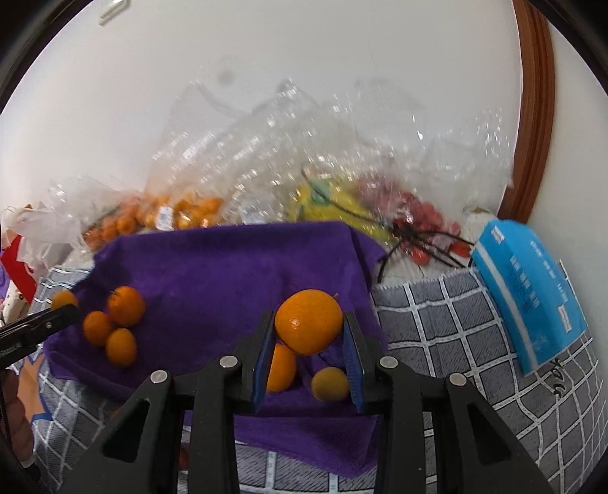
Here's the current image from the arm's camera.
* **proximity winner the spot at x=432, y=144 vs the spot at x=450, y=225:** spot at x=450, y=225
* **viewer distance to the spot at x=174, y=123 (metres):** 0.253
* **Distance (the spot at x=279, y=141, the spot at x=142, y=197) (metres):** 0.301
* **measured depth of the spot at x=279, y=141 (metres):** 0.278
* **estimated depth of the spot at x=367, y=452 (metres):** 0.105
